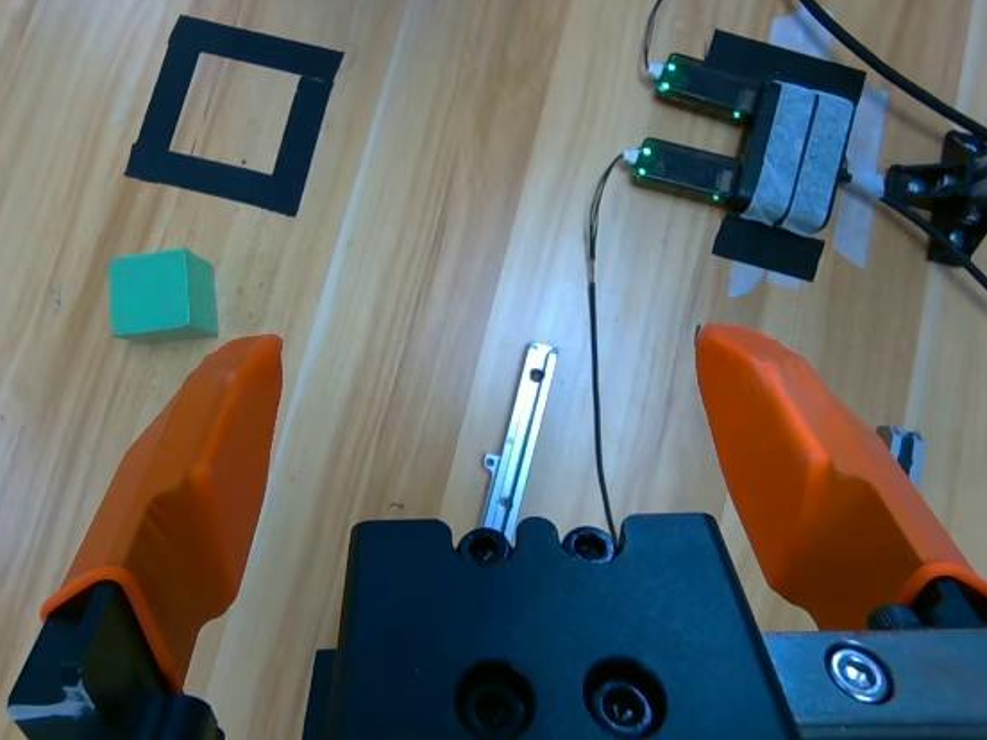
How wide do my fingers need to spread to hold the green cube @ (x=163, y=292)? Round it. Answer: Maybe 0.05 m.
At what distance from the camera does the green cube @ (x=163, y=292) appear? Round it. Answer: I'd say 0.35 m.
